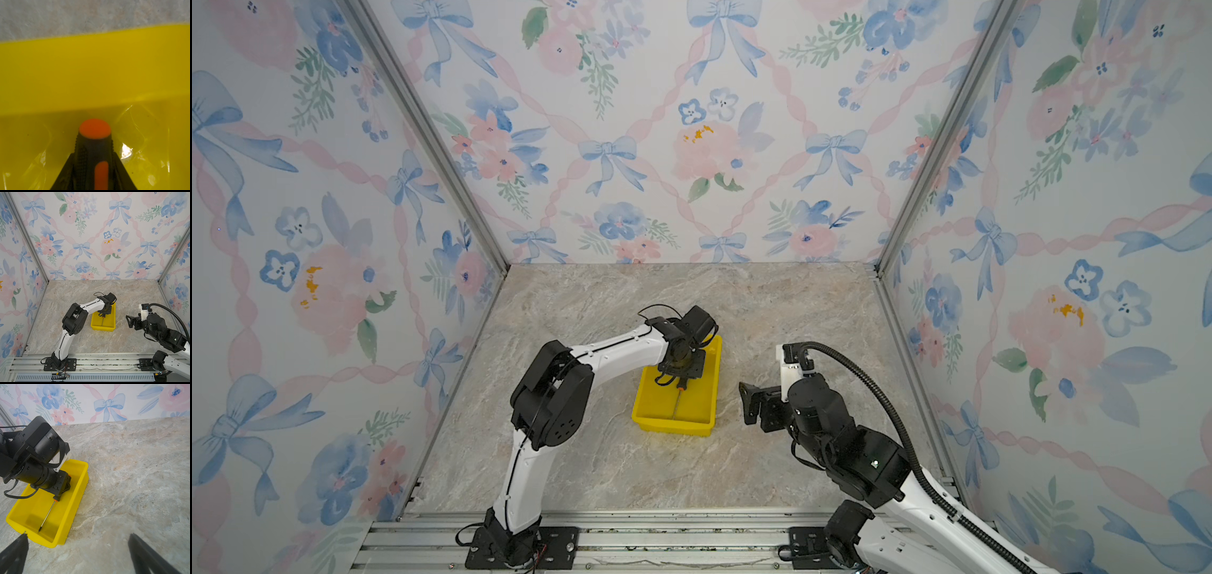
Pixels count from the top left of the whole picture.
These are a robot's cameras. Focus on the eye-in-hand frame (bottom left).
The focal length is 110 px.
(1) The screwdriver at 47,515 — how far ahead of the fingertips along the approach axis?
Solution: Approx. 0.204 m
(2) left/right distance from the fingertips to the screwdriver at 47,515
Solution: Left: 0.104 m
